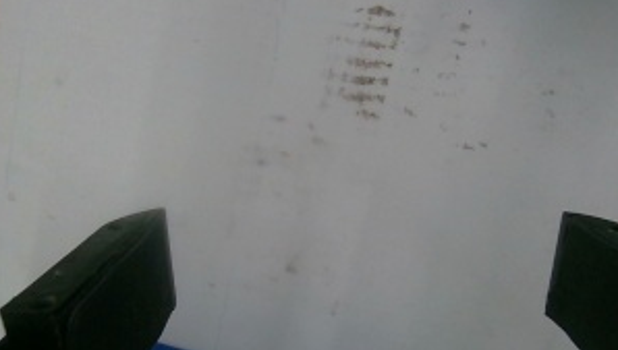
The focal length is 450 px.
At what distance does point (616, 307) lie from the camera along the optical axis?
72 mm

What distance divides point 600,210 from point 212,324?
0.869 feet

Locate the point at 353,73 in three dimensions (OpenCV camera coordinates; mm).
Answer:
(29, -65, 293)

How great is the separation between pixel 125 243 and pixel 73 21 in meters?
0.30

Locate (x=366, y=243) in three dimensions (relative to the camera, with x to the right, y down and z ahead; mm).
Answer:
(38, 45, 295)

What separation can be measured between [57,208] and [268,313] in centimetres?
17.0

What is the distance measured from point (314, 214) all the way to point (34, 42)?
230mm

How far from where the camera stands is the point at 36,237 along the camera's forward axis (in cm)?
32.6

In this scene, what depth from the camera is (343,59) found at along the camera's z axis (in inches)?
11.55

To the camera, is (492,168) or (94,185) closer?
(492,168)

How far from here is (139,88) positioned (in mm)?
312

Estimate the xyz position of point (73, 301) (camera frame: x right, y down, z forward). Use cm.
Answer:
(-3.3, 1.8, 6.2)

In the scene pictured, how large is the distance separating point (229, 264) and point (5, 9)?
0.24 metres

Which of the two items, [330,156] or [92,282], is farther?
[330,156]

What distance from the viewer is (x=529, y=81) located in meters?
0.28

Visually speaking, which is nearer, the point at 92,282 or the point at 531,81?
the point at 92,282

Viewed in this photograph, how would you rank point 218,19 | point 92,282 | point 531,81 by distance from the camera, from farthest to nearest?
1. point 218,19
2. point 531,81
3. point 92,282

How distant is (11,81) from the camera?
1.066ft

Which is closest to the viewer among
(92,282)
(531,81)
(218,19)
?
(92,282)

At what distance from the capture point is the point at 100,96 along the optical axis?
0.32 meters

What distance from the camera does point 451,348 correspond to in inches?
11.39

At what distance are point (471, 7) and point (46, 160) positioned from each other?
12.02 inches

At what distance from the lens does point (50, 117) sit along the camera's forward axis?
1.054ft
